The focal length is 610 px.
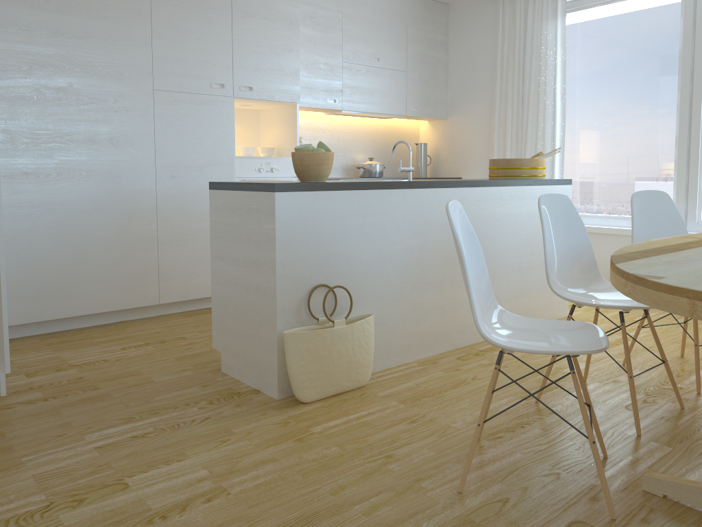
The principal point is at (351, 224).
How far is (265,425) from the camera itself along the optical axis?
240cm

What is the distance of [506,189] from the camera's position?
3.66 m

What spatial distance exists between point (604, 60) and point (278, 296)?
12.5 feet

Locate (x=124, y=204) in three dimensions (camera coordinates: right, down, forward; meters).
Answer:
(-1.48, -0.13, 3.97)

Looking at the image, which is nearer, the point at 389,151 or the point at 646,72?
the point at 646,72

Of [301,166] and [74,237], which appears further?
[74,237]

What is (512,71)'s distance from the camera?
18.3 feet

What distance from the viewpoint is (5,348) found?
2710mm

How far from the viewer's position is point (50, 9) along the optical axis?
3611 mm

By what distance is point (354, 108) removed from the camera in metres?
5.44

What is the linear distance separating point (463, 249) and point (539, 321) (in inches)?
19.6

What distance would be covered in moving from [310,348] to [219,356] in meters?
0.91

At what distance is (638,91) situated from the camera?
486cm

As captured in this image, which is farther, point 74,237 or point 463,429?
point 74,237

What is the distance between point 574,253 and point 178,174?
105 inches

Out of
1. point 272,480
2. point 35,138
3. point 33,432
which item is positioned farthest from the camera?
point 35,138

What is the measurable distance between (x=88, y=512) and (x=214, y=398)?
93cm

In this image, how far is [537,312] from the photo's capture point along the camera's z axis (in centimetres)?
396

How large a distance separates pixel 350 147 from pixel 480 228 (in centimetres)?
267

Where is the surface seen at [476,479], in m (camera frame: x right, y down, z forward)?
(0.41, 0.82, 1.96)

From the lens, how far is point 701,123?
14.8 ft

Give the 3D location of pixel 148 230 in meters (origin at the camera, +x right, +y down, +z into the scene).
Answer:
(-1.36, 0.03, 4.08)

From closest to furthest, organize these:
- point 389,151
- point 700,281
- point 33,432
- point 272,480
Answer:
point 700,281
point 272,480
point 33,432
point 389,151
